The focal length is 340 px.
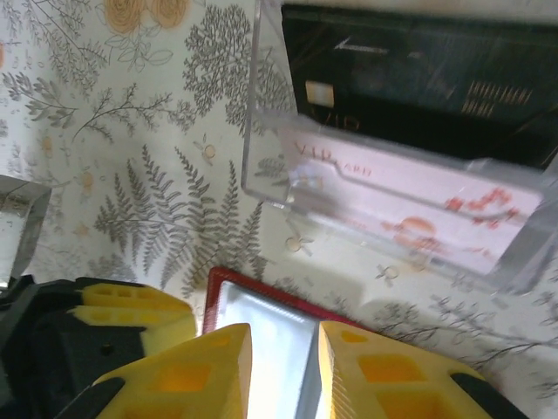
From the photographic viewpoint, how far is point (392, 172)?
0.370 feet

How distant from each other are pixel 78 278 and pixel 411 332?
19.0 centimetres

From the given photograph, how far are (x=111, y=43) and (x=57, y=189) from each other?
0.14 m

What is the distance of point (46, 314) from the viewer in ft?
0.56

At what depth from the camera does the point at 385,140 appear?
0.398 feet

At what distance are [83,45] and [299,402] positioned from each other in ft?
0.91

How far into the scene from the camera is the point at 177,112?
8.18 inches

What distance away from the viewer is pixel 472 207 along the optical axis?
10.6cm

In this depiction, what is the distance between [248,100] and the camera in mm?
182

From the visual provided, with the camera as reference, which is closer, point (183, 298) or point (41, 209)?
point (41, 209)

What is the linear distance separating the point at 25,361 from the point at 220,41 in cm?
18.3

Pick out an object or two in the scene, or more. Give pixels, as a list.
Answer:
- clear plastic stand (262, 167)

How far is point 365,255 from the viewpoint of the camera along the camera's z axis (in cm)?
16.4

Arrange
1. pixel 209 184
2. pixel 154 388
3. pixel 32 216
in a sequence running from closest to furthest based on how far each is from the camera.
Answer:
pixel 154 388, pixel 32 216, pixel 209 184

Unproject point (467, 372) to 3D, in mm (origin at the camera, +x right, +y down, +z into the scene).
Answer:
(35, 31, 63)

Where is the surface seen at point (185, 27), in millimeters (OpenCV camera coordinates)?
(-56, -105, 195)

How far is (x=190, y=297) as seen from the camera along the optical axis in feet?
0.74

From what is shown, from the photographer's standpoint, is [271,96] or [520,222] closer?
[520,222]
